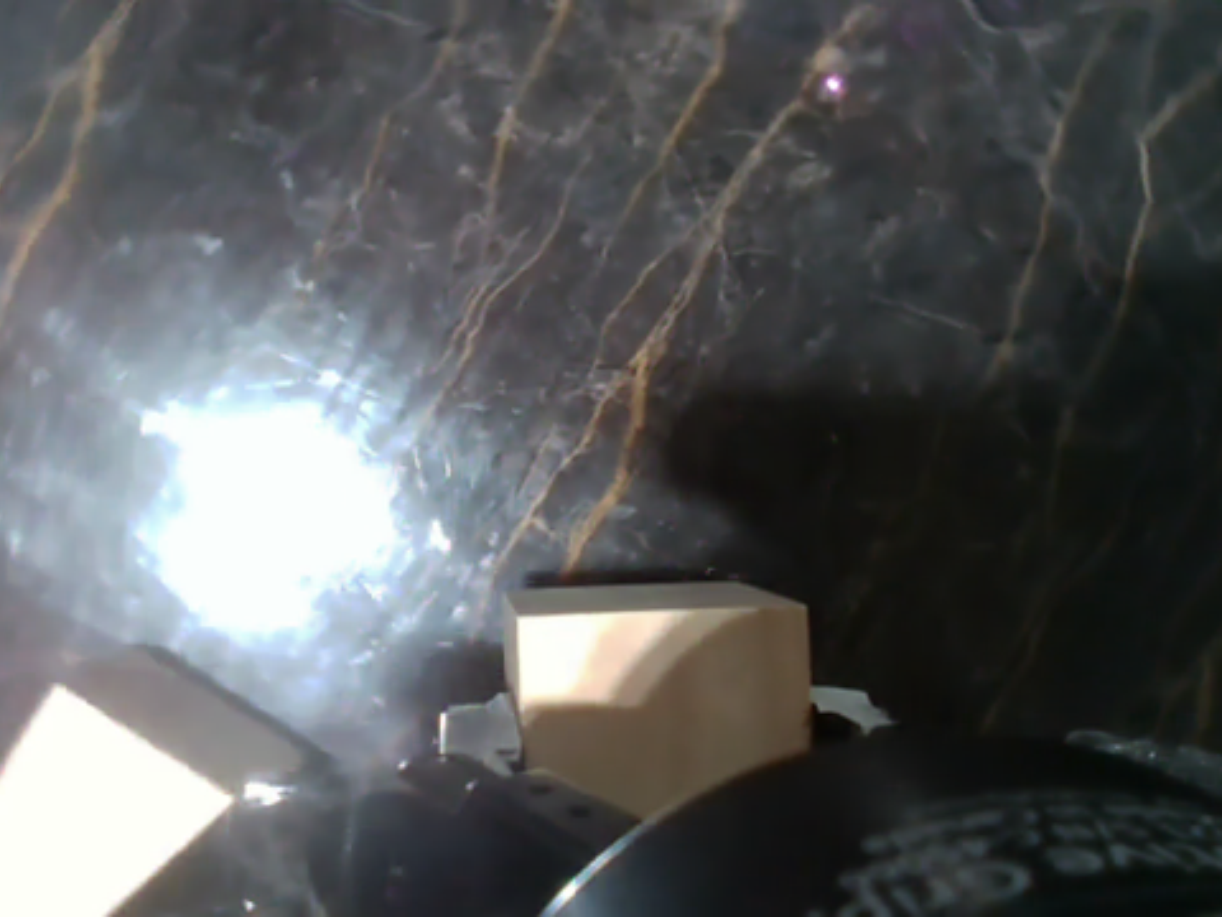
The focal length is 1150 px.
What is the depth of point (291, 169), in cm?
27.1
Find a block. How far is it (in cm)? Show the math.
Location: (655, 671)
Endpoints: (516, 704), (809, 695)
Size in pixels = √((809 − 516)² + (704 − 695)²) = 293 px
Physical size ≈ 4.7 cm
Distance from the camera = focal length × physical size ÷ size in pixels = 1150 × 4.7 ÷ 293 = 18.4 cm
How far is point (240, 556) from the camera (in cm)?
27.1
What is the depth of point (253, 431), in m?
0.271
